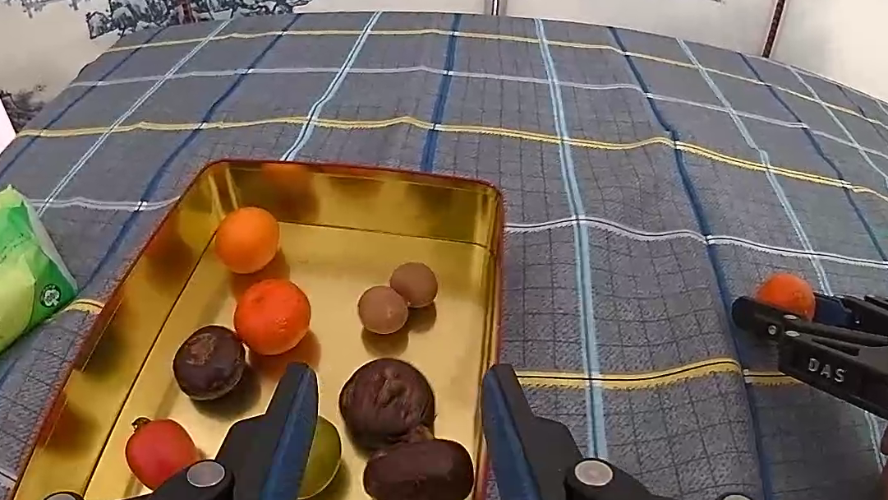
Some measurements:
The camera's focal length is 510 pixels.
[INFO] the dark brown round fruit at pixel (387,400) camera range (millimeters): 205
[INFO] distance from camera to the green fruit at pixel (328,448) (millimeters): 193
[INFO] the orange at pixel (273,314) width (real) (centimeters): 3.7
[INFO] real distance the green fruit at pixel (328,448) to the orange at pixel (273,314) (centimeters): 7.1
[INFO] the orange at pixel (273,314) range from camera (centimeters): 23.3
